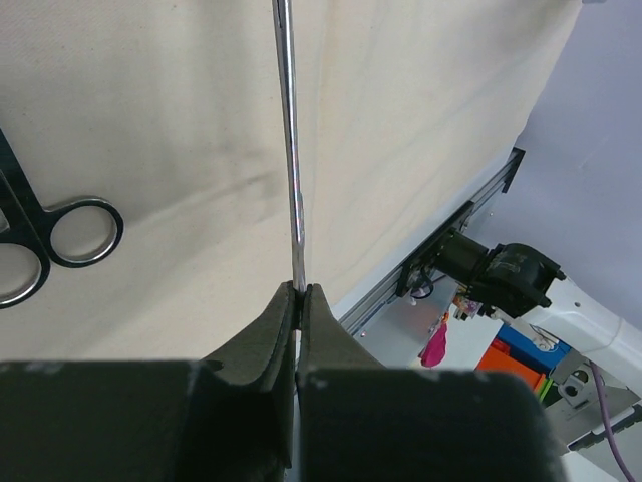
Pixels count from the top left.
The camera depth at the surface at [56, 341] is 15.0 centimetres.
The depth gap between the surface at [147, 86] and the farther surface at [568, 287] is 34.9 centimetres.
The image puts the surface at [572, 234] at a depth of 73.7 centimetres.
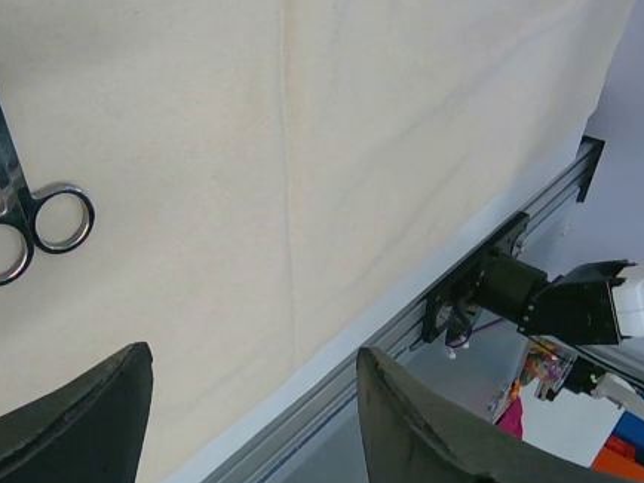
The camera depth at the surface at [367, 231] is 41.0 centimetres.
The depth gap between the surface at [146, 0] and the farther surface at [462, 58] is 20.3 centimetres.
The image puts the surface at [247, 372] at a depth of 36.1 centimetres.
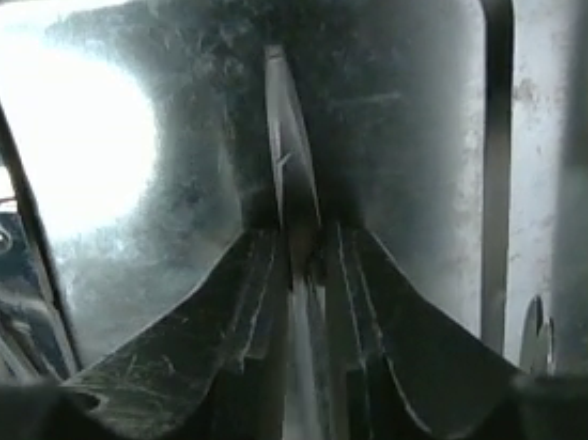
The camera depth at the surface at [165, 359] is 8.6 centimetres.
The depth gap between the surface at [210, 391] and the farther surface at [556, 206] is 7.7 centimetres.
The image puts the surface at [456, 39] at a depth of 13.6 centimetres.
